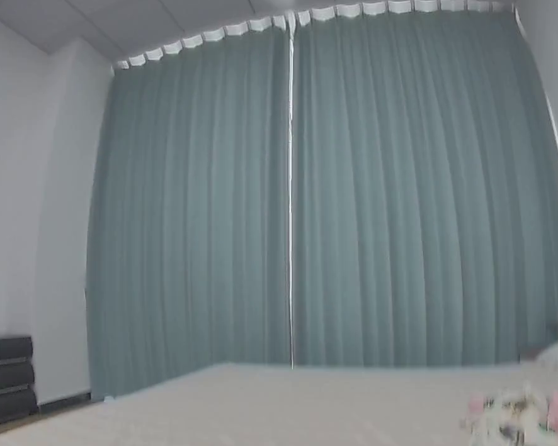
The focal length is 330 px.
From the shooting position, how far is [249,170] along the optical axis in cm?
217.7

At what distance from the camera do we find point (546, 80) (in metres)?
1.73

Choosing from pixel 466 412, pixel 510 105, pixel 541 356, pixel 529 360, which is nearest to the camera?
pixel 466 412

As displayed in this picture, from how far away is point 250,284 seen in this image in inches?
78.12

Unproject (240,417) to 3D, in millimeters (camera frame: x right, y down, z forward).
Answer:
(-110, 500, 751)

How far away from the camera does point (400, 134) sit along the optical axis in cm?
197.0

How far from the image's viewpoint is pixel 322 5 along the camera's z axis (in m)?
2.33

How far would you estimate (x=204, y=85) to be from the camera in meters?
2.48

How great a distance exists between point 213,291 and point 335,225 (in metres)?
0.87

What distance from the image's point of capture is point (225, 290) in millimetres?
2021

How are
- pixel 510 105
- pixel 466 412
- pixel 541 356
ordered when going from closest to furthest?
pixel 466 412
pixel 541 356
pixel 510 105

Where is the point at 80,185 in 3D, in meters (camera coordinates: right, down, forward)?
(-1.556, -0.348, 2.424)

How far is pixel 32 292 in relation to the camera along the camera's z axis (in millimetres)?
1897

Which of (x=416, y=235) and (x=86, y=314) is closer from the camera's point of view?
(x=416, y=235)

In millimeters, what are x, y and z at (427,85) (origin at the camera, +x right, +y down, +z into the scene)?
(941, -944, 2013)

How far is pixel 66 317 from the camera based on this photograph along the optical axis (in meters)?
2.11

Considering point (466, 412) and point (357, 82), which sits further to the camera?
point (357, 82)

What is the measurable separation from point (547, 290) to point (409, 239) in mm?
898

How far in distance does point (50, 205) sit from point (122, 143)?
75.8cm

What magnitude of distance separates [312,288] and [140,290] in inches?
48.18

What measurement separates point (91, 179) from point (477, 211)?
2803mm

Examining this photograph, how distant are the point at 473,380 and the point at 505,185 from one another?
4.140ft

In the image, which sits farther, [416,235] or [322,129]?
[322,129]
